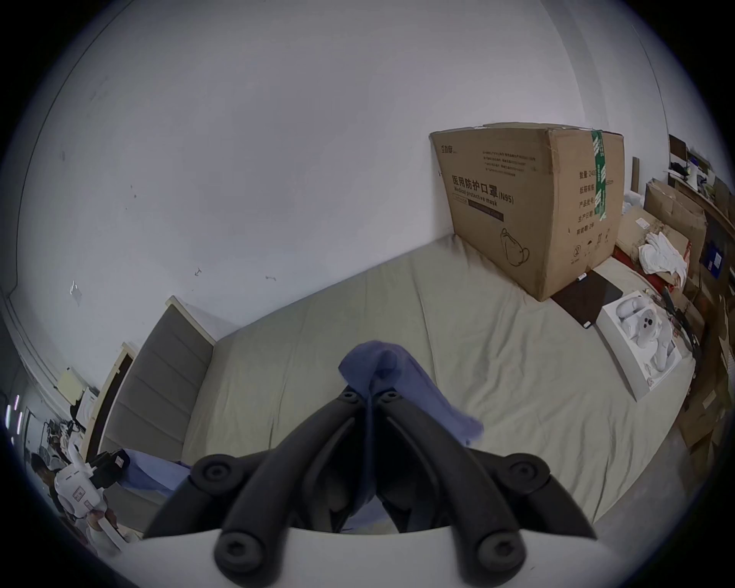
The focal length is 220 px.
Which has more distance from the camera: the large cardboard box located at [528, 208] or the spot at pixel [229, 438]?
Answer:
The spot at pixel [229, 438] is further away.
